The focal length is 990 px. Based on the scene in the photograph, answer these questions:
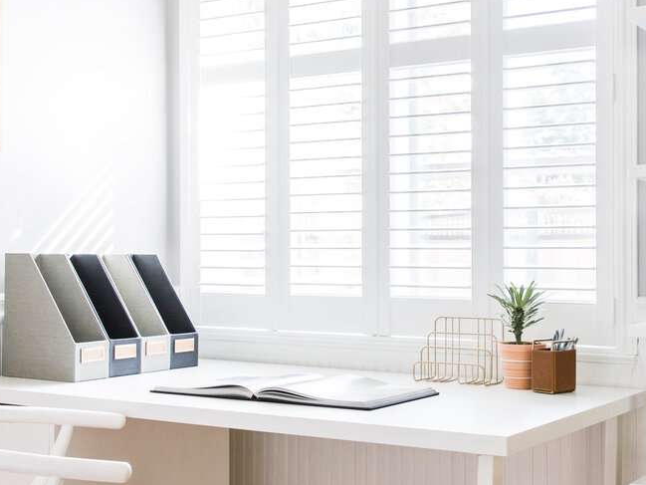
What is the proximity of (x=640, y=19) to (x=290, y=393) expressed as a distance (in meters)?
1.09

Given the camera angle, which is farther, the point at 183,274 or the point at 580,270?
the point at 183,274

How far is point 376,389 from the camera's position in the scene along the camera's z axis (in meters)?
2.21

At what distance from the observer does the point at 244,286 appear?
3.01 meters

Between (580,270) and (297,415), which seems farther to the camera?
(580,270)

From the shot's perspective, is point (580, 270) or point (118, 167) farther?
point (118, 167)

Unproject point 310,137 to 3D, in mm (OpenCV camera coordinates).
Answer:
(-33, -300, 2873)

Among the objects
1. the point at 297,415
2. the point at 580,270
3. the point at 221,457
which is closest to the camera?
the point at 297,415

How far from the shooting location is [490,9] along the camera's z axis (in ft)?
8.28

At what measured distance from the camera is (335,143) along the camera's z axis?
2821 millimetres

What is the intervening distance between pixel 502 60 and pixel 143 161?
119cm

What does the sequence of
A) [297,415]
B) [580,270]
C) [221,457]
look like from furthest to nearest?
[221,457] → [580,270] → [297,415]

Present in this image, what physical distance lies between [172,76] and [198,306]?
0.73 meters

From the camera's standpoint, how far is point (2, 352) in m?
2.70

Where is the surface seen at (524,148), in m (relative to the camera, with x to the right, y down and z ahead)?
(0.51, -0.24, 2.47)

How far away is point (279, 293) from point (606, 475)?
43.8 inches

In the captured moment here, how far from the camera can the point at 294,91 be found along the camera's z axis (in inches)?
115

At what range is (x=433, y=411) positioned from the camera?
2.00 meters

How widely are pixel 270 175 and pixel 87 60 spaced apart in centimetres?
61

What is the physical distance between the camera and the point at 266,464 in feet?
9.65

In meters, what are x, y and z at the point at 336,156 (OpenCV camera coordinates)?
(0.04, -0.24, 2.82)

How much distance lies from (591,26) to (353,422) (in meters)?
1.16

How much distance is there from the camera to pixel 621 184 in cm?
231
